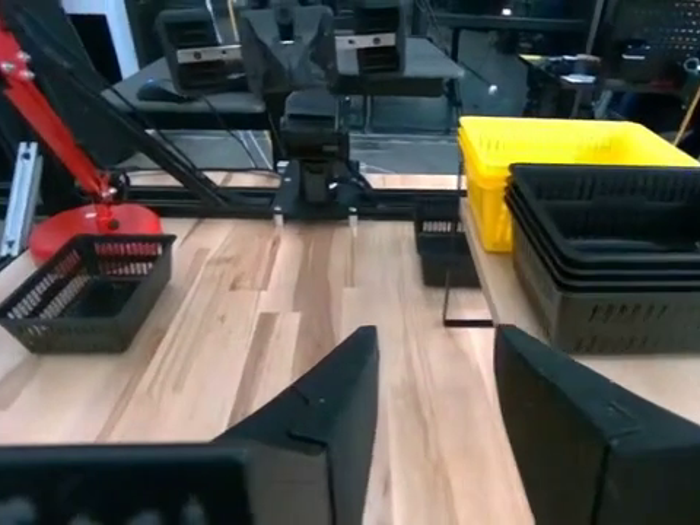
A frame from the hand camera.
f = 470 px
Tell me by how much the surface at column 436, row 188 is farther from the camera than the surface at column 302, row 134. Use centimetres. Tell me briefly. Something like 15.6 centimetres.
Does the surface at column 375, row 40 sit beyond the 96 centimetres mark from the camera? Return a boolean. False
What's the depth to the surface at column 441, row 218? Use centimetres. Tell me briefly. Looks like 69.2 centimetres.
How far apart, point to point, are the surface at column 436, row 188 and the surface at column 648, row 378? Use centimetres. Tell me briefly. It's about 58.1 centimetres.
